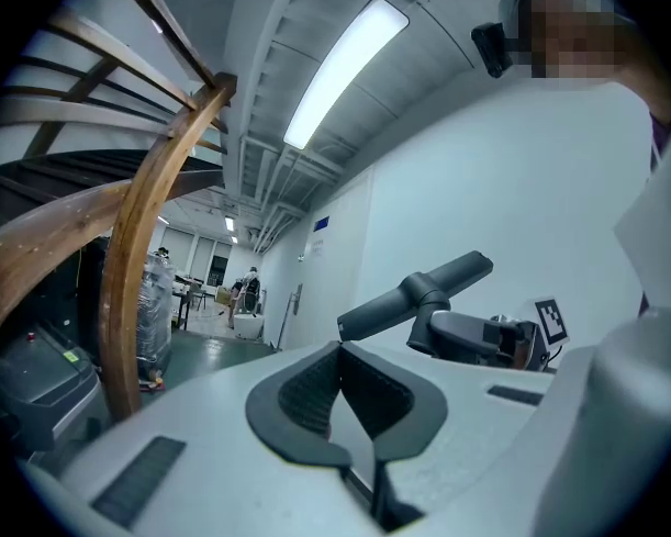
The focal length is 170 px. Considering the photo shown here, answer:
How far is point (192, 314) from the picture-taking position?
3.42 meters

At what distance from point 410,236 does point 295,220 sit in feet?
7.76

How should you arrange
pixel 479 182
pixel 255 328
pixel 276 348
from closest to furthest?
pixel 479 182, pixel 276 348, pixel 255 328

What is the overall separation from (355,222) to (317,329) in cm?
88.3

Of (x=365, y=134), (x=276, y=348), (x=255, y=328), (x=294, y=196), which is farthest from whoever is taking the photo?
(x=255, y=328)

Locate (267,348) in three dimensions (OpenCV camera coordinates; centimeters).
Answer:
(-111.6, 131.5, 247.6)

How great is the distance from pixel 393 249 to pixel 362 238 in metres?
0.28

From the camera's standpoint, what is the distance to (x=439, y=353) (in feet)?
0.51

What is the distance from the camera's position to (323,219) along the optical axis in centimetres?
167.7

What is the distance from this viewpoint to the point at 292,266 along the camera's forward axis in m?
2.36

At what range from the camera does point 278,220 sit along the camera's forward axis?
9.503ft

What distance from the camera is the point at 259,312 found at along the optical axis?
4.14 m

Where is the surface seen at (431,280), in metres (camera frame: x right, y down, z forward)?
(0.135, 0.018, 0.214)

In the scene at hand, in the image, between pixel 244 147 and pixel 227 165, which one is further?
pixel 227 165

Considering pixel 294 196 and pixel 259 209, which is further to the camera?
pixel 259 209

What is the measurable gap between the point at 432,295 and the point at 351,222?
1109 mm

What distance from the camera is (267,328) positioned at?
2989mm

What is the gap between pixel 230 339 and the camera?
7.958 feet

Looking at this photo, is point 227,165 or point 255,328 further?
point 255,328

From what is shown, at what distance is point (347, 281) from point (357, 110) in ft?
4.55

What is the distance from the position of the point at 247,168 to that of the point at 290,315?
210.4 centimetres

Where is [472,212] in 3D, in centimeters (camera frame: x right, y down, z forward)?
(54.1, -22.0, 52.0)

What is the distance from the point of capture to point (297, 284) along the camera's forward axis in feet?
6.64
